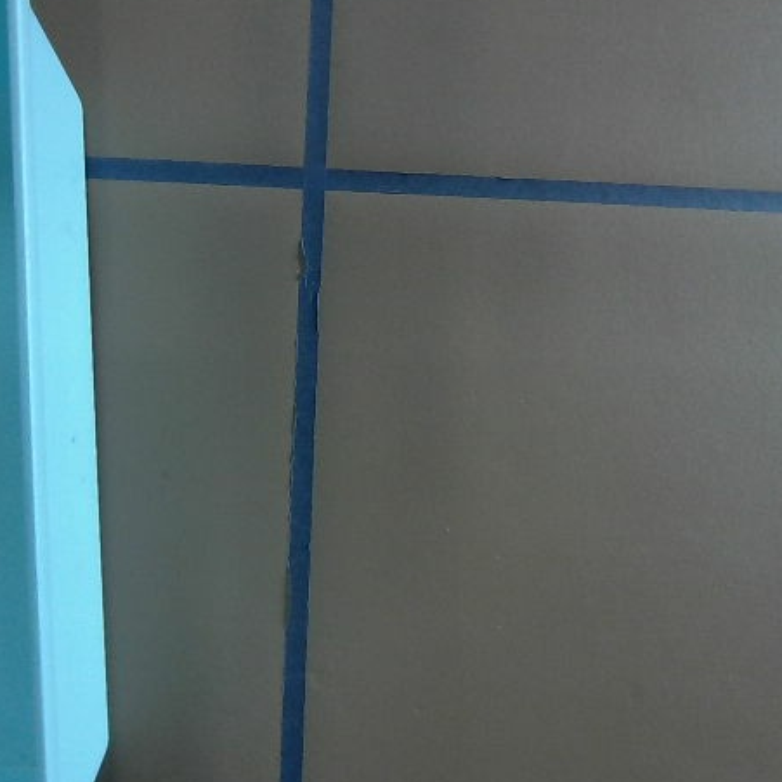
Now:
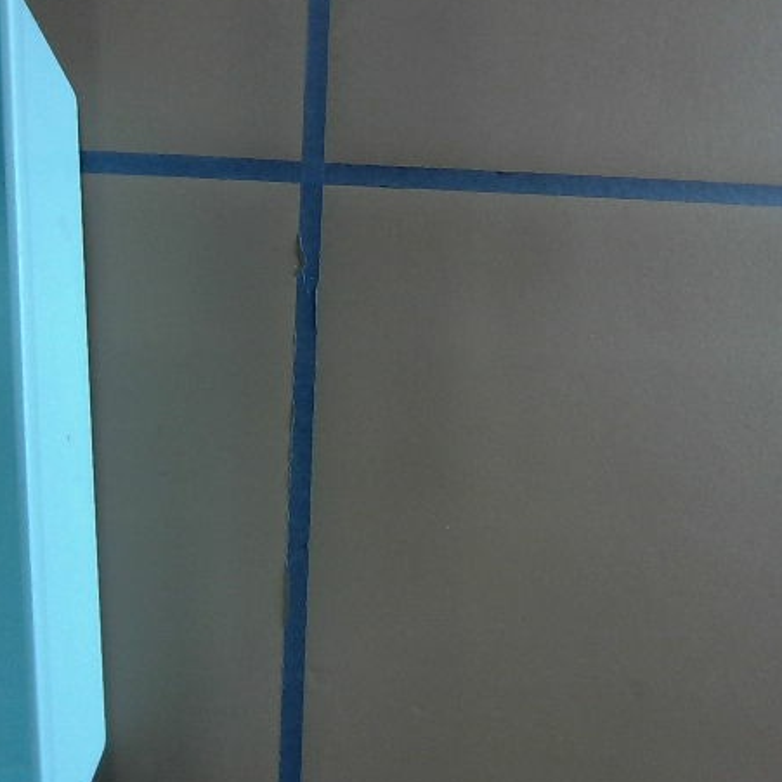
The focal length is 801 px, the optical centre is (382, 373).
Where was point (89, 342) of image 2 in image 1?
[93, 345]
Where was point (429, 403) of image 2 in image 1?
[429, 406]
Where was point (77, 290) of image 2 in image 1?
[82, 294]
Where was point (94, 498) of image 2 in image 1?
[98, 500]
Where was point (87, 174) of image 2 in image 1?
[92, 180]
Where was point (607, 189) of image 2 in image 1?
[606, 195]
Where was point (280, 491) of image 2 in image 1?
[281, 493]
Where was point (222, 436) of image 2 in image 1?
[225, 438]
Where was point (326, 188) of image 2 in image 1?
[328, 193]
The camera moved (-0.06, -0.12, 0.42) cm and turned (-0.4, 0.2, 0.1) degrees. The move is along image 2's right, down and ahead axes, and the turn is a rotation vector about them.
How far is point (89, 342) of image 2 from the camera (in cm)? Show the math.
Same point in image 1: (93, 345)
Lens distortion: small
Without the rotation = (93, 345) rotated by (0.4, -0.2, -0.1) degrees = (90, 340)
Parallax in y = 340 − 342 = -2 px, too small to triangulate
Estimated depth ≈ 36.1 cm
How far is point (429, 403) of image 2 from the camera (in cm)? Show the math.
Same point in image 1: (429, 406)
Lens distortion: small
Without the rotation = (429, 406) rotated by (0.4, -0.2, -0.1) degrees = (426, 400)
Parallax in x = 426 − 429 = -3 px, too small to triangulate
Estimated depth ≈ 37.2 cm
